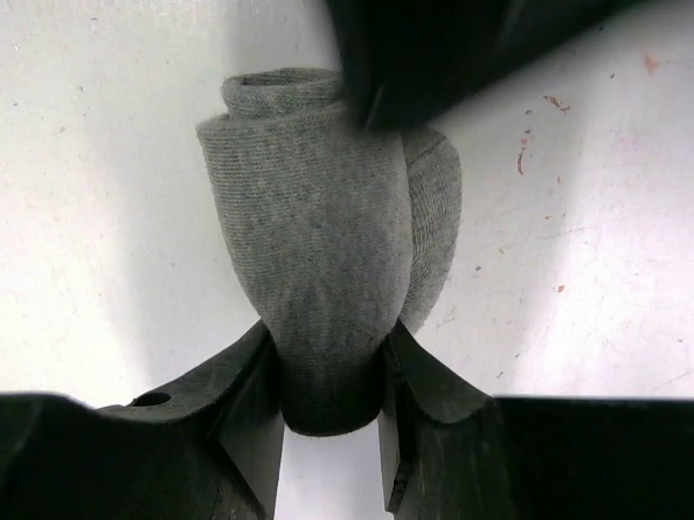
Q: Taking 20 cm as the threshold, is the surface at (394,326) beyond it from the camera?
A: No.
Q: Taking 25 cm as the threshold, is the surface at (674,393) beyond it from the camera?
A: No.
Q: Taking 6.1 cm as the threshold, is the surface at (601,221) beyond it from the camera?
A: Yes.
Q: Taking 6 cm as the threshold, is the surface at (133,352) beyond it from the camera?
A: Yes.
